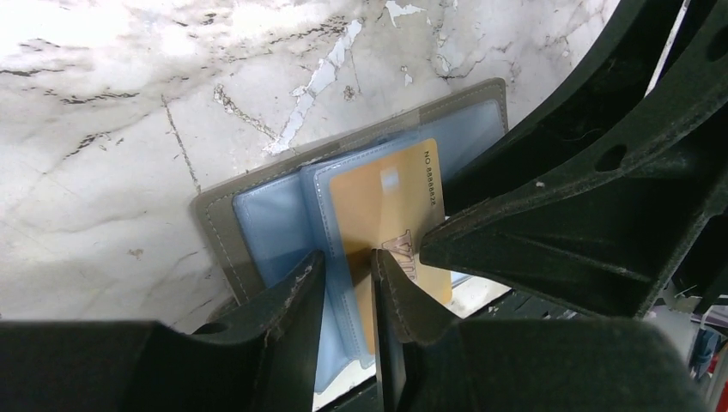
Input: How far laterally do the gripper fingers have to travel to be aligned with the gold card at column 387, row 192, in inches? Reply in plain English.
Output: Probably 0.6 inches to the right.
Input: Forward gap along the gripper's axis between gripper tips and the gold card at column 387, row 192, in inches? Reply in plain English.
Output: Roughly 0.7 inches.
